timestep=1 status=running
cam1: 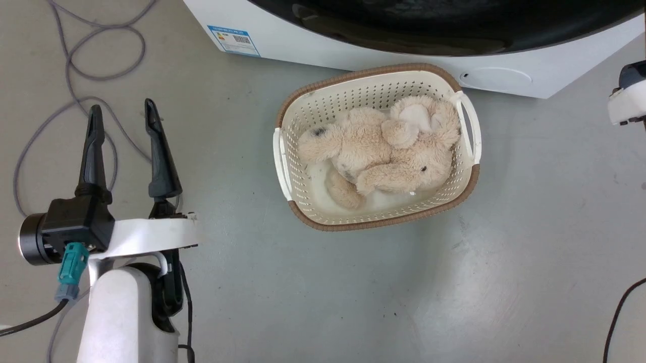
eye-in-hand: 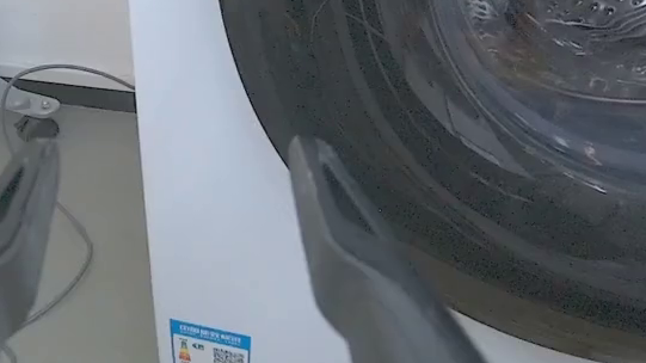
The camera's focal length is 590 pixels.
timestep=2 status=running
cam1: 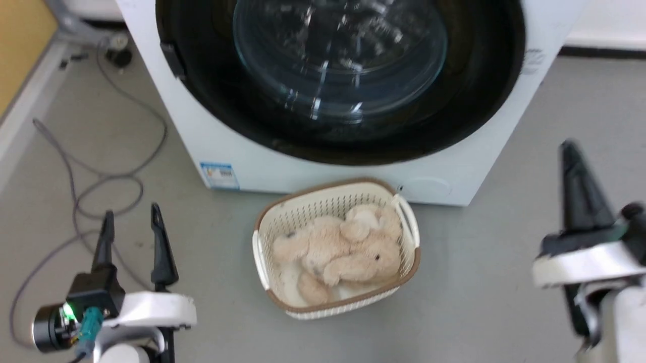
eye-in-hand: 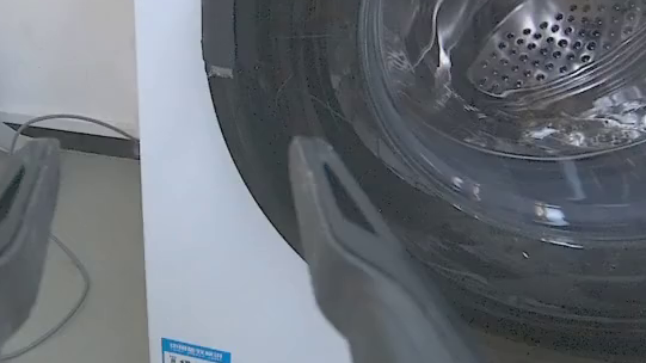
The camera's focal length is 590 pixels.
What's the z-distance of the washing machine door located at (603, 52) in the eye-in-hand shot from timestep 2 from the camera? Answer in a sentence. The camera is 17.4 in from the washing machine door located at (603, 52) in the eye-in-hand shot from timestep 2.
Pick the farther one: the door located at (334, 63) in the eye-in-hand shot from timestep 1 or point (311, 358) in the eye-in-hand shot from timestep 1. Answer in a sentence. That would be point (311, 358) in the eye-in-hand shot from timestep 1.
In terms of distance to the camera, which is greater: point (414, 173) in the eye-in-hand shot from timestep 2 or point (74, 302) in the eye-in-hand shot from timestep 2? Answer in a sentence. Point (74, 302) in the eye-in-hand shot from timestep 2 is further.
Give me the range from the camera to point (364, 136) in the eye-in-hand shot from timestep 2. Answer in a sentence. The camera is 17.1 in from point (364, 136) in the eye-in-hand shot from timestep 2.
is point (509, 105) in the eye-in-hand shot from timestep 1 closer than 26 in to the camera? yes
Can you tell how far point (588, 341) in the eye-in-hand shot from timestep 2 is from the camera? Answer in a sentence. It's 18.5 in away.
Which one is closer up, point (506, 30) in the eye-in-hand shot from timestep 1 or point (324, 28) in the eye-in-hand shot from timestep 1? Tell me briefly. Closer: point (324, 28) in the eye-in-hand shot from timestep 1
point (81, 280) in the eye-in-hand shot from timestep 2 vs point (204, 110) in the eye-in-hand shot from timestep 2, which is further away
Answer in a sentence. Point (81, 280) in the eye-in-hand shot from timestep 2 lies farther out.
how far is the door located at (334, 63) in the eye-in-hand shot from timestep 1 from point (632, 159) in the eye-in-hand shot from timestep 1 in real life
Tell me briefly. About 7.4 in.
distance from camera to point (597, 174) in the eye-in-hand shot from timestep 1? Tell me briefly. 14.6 in.
